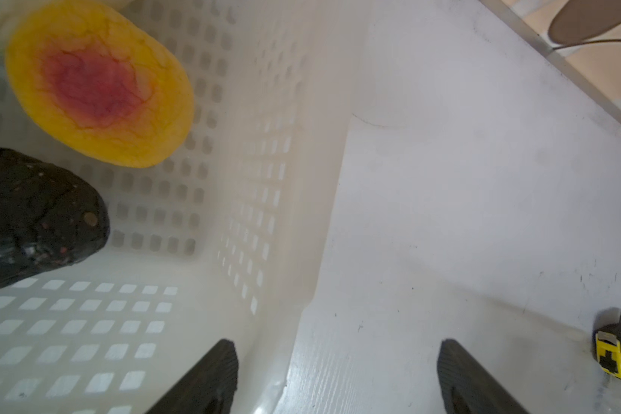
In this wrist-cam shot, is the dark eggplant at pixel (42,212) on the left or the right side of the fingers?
left

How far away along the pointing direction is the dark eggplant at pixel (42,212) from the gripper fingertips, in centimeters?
~4.0cm

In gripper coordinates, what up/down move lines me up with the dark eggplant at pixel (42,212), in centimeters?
3.8cm up

